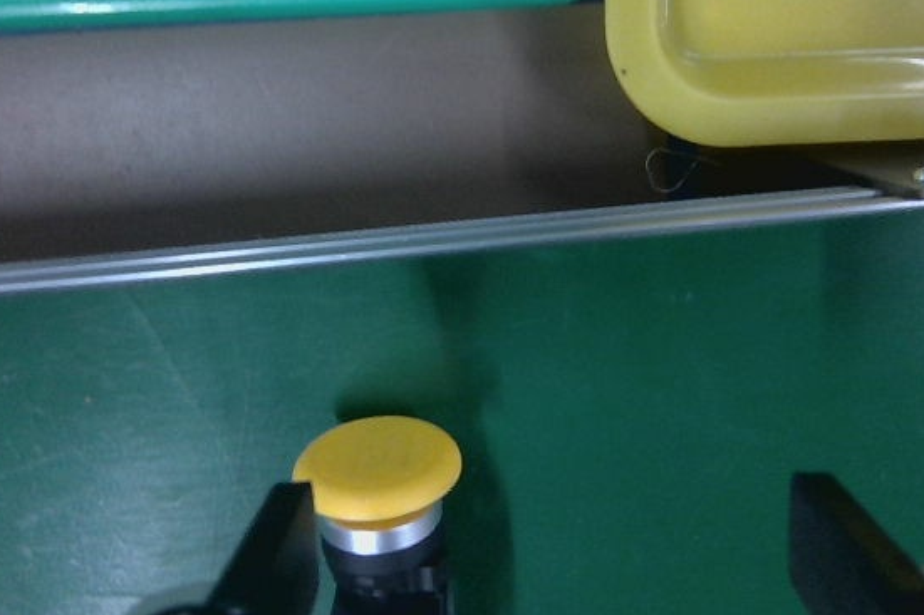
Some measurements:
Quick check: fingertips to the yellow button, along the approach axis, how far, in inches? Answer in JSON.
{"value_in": 1.2}
